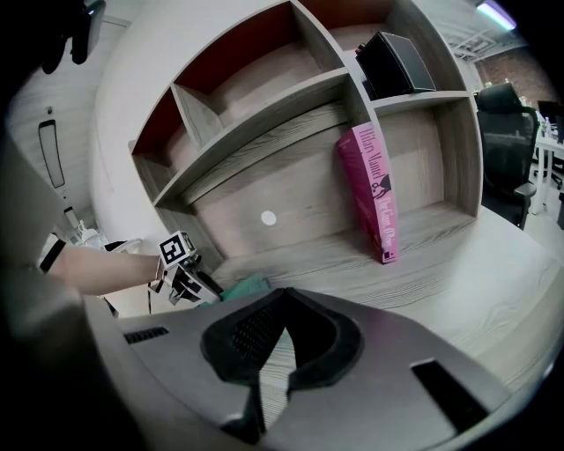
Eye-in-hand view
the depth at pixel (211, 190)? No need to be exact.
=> 41 centimetres.
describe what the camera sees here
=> A fisheye view over a gripper shows a light wood shelving unit holding a few items, with a person's arm at the left and an office area behind.
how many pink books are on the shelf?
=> There is one pink book.
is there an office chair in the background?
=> Yes, there's a dark office chair on the right.
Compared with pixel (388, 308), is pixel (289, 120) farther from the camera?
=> Yes.
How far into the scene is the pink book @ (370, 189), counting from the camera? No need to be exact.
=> 17 centimetres.
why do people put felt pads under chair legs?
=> They keep the legs from scratching the floor and cut down on noise.
